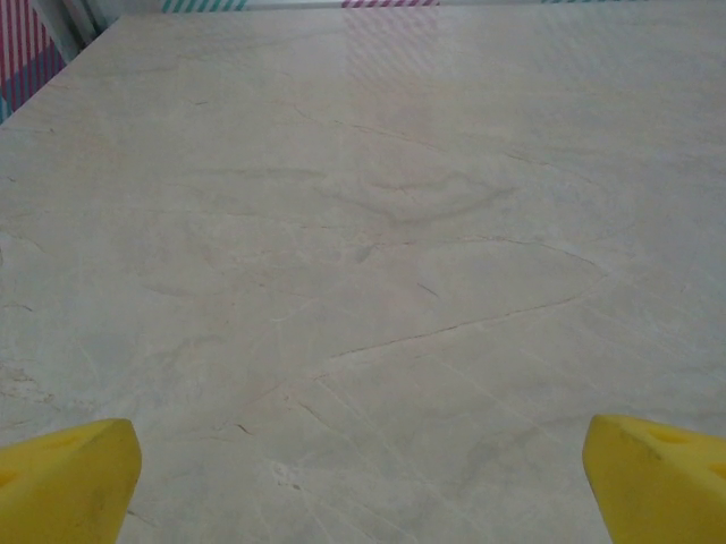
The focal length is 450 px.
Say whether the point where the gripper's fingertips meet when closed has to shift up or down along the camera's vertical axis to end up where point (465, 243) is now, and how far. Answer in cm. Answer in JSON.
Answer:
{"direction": "up", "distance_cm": 4.9}

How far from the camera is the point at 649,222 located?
7.95 inches

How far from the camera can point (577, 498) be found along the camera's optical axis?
133 millimetres

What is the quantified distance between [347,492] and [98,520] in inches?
3.01

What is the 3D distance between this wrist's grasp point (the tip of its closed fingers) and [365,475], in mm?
56

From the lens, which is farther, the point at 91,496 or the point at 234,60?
the point at 234,60

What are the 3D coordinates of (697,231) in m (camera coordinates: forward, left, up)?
(0.196, -0.152, 0.019)

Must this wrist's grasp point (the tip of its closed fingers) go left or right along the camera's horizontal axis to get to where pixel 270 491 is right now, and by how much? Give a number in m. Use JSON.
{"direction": "left", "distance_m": 0.028}

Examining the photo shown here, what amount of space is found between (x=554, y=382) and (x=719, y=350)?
63 mm

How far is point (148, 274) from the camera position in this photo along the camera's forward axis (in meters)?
0.20

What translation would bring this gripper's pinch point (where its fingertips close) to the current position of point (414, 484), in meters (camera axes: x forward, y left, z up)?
(0.046, -0.017, -0.031)

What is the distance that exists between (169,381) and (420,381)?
0.307ft

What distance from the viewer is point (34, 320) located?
0.19 metres

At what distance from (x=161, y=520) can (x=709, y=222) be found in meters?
0.25

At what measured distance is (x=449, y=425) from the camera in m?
0.15

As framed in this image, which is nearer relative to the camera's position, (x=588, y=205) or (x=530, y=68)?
(x=588, y=205)

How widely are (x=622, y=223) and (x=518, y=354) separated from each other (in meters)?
0.09

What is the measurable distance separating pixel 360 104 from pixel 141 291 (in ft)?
0.57

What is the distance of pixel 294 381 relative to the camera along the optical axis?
16.3 centimetres

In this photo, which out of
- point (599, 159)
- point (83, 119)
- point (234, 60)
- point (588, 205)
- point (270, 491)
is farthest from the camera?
point (234, 60)

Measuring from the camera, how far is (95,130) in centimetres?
28.6

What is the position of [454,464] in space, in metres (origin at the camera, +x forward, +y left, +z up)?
(0.142, -0.031, -0.061)

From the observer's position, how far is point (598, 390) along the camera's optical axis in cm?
15.4

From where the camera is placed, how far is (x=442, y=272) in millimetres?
191

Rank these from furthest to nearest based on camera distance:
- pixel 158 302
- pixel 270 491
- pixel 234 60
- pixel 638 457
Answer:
pixel 234 60, pixel 158 302, pixel 270 491, pixel 638 457

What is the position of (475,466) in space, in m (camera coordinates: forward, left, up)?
(0.141, -0.038, -0.061)

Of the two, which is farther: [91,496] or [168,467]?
[168,467]
